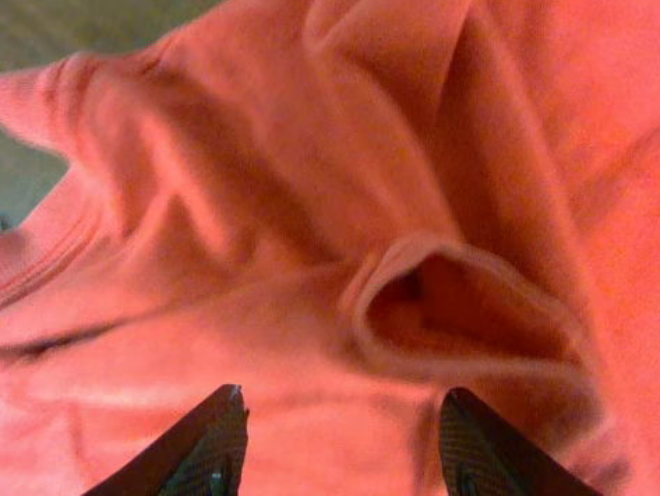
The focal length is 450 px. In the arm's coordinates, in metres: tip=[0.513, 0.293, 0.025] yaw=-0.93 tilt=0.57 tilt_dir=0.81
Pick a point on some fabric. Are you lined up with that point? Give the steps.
Fabric: pixel (403, 197)
Going straight down, the gripper lands at: (350, 390)
Offset right in the picture ≈ 0.014 m
Offset up in the picture ≈ 0.051 m
Picture right, in the arm's axes = (cos(yaw), sin(yaw)) = (cos(-0.93), sin(-0.93)) = (0.598, -0.802)
Picture up, in the arm's axes = (-sin(yaw), cos(yaw)) = (0.802, 0.598)
Move = offset right × picture right + offset up × picture up = 0.014 × (0.598, -0.802) + 0.051 × (0.802, 0.598) = (0.049, 0.019) m
Goal = tip + move = (0.513, 0.293) + (0.049, 0.019) = (0.562, 0.312) m
Length of the move = √(0.049² + 0.019²) = 0.053 m
Lined up (within 0.02 m)? 0.053 ≥ 0.02, so no
